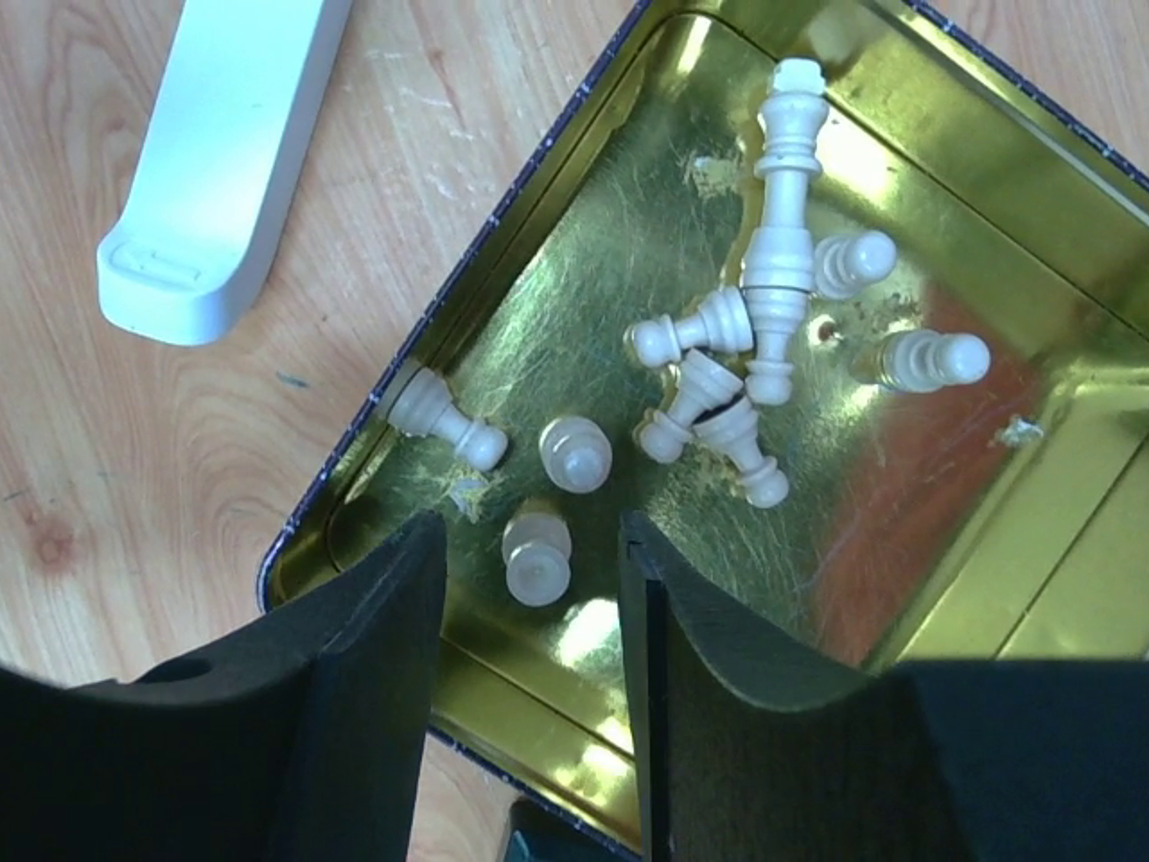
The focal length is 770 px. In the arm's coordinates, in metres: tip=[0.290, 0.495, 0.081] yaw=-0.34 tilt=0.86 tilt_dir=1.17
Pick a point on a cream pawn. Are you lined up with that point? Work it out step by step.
Cream pawn: at (535, 554)
Spot straight below the gripper: (525, 499)
Gap right in the picture ≈ 0.002 m
Gap up in the picture ≈ -0.008 m
Picture right, in the arm's axes = (cos(yaw), sin(yaw)) = (cos(-0.34), sin(-0.34)) = (0.943, -0.333)
Picture up, in the arm's axes = (-sin(yaw), cos(yaw)) = (0.333, 0.943)
Move = gap right × picture right + gap up × picture up = 0.002 × (0.943, -0.333) + (-0.008) × (0.333, 0.943) = (-0.001, -0.008) m
New position = tip + move = (0.290, 0.495) + (-0.001, -0.008) = (0.289, 0.487) m
Distance to move = √((-0.001)² + (-0.008)²) = 0.008 m
Lined up (within 0.02 m)? 0.008 < 0.02, so yes
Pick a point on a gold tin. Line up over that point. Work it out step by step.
Gold tin: at (1065, 449)
Spot straight below the gripper: (525, 499)
Gap right in the picture ≈ 0.145 m
Gap up in the picture ≈ 0.014 m
Picture right, in the arm's axes = (cos(yaw), sin(yaw)) = (cos(-0.34), sin(-0.34)) = (0.943, -0.333)
Picture up, in the arm's axes = (-sin(yaw), cos(yaw)) = (0.333, 0.943)
Move = gap right × picture right + gap up × picture up = 0.145 × (0.943, -0.333) + 0.014 × (0.333, 0.943) = (0.141, -0.035) m
New position = tip + move = (0.290, 0.495) + (0.141, -0.035) = (0.431, 0.460) m
Distance to move = √(0.141² + (-0.035)²) = 0.145 m
Lined up before the move (within 0.02 m)? 0.145 ≥ 0.02, so no
